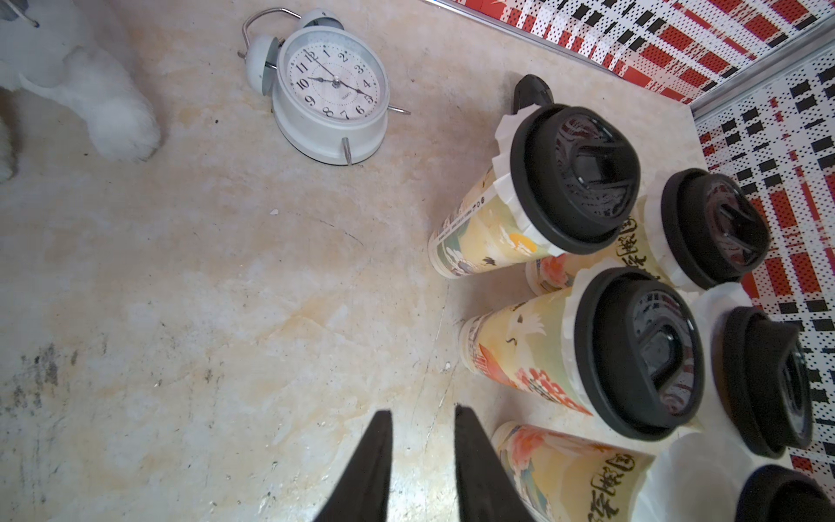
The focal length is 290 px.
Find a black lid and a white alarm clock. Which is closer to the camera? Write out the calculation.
Black lid: at (636, 338), depth ≈ 14.4 cm
White alarm clock: at (320, 73), depth ≈ 28.0 cm
Depths: 14.4 < 28.0
Answer: black lid
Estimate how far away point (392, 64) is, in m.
0.368
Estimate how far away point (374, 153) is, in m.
0.331
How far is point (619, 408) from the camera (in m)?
0.149
